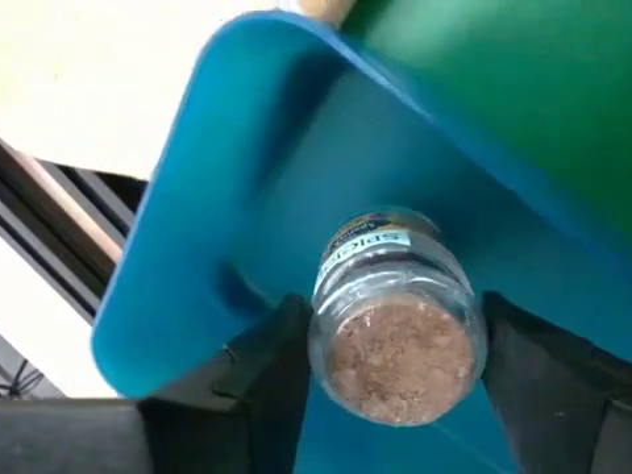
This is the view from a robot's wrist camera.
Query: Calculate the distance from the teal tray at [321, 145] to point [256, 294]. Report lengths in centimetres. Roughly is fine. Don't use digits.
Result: seven centimetres
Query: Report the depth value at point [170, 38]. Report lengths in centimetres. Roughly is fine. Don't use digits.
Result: fourteen centimetres
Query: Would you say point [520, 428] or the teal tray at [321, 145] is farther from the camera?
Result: the teal tray at [321, 145]
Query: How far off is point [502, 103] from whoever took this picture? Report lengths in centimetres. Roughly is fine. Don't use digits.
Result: twelve centimetres
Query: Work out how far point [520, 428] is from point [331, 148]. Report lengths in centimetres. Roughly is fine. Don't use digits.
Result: ten centimetres
